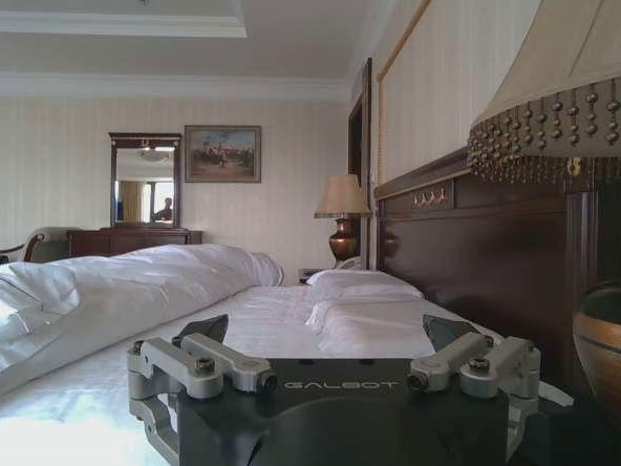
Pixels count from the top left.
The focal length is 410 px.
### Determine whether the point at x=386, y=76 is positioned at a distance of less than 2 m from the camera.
No

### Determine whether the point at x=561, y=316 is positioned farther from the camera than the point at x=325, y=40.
No

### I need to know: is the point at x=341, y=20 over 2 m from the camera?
Yes

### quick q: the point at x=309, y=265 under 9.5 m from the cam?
Yes

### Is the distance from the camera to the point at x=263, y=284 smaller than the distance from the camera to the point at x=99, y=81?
Yes

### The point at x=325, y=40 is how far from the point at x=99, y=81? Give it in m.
Approximately 2.47 m

